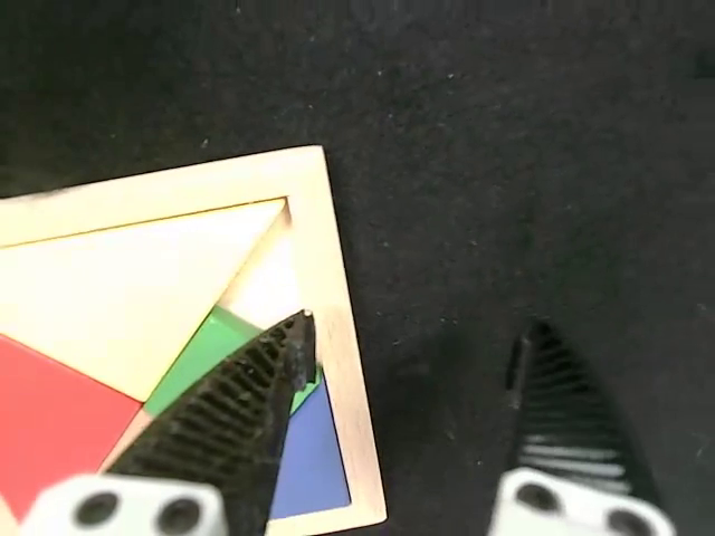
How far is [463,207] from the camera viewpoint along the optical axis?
140 mm

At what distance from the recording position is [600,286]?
0.155 meters

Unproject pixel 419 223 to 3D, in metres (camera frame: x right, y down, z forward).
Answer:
(0.019, -0.010, 0.140)

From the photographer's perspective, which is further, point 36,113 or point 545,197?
point 545,197

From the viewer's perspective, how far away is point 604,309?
15.8cm

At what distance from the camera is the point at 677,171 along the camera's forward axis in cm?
14.5

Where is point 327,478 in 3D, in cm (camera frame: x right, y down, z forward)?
(-0.7, 7.0, 16.2)

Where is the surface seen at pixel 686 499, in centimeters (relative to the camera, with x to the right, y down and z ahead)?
(12.8, 9.1, 19.2)

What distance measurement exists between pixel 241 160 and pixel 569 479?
3.91 inches

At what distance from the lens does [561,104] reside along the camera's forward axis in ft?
0.440

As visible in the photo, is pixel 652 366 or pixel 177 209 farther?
pixel 652 366

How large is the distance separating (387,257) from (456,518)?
104 millimetres

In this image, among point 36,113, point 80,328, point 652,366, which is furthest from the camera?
point 652,366

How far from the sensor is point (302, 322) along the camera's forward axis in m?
0.124

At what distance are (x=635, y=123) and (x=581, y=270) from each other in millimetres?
44

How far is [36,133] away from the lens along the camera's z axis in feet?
0.397

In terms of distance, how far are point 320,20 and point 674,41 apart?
93 mm

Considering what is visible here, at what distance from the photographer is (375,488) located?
16.7cm

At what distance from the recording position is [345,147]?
131 mm

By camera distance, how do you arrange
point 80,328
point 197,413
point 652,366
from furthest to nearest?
point 652,366, point 80,328, point 197,413

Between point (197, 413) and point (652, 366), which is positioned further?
point (652, 366)

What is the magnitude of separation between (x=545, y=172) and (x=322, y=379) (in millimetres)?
87
